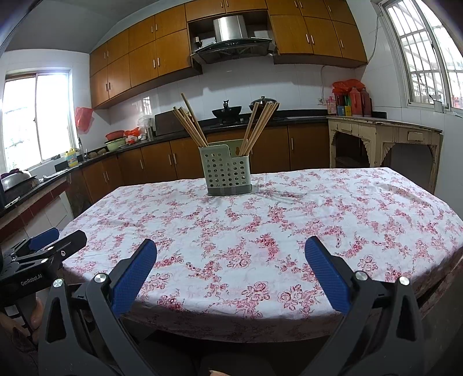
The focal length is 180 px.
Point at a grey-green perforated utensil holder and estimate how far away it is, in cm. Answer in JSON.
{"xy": [227, 171], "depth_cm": 48.4}
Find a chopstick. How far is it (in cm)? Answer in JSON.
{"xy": [243, 144], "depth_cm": 44.9}
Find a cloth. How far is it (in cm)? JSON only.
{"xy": [232, 274], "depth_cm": 24.4}
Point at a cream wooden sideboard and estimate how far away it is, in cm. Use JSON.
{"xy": [380, 135], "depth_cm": 68.8}
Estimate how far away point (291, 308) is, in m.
0.174
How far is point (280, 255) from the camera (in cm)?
26.5
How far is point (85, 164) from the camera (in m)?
1.336
